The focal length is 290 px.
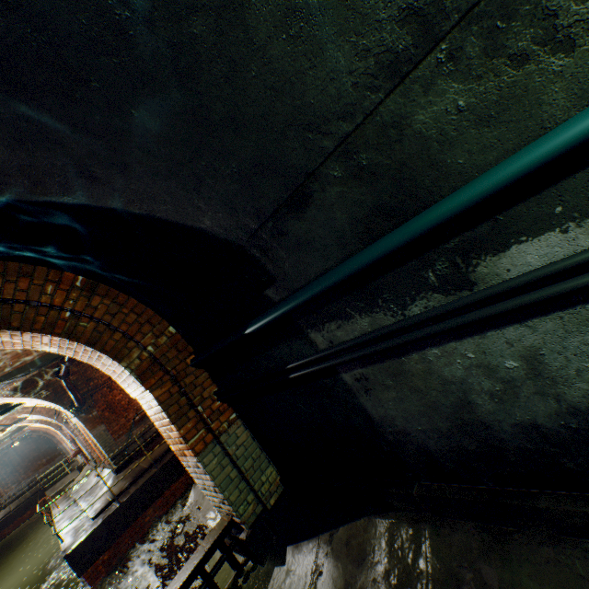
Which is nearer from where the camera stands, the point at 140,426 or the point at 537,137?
the point at 537,137

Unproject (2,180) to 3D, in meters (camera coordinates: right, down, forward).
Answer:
(-2.11, -0.82, 2.13)

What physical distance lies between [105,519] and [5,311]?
866 centimetres

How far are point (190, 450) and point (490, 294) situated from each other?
3584mm

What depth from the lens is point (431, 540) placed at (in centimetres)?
235

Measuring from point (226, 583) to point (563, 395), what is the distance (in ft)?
13.7

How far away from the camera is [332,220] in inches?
74.4

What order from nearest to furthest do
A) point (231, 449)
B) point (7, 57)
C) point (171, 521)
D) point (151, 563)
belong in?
point (7, 57), point (231, 449), point (151, 563), point (171, 521)

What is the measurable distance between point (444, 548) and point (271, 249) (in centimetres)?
265

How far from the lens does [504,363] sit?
5.64 feet

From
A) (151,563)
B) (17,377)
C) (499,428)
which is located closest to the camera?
(499,428)

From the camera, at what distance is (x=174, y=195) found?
7.31 ft

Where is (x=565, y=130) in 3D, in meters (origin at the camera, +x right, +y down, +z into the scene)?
(1.01, -0.61, 1.10)

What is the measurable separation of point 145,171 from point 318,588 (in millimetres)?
3969

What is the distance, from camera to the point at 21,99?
1.67 m

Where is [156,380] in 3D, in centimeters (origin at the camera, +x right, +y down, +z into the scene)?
(-167, 104, 357)

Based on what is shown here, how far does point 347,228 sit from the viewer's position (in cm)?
187

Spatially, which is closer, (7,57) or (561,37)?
(561,37)

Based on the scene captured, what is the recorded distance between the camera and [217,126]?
5.75 feet

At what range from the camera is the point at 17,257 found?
2967 millimetres

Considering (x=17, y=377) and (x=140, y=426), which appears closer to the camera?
(x=17, y=377)

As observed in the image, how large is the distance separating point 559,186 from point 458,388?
4.24ft

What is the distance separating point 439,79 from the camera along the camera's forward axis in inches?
50.4
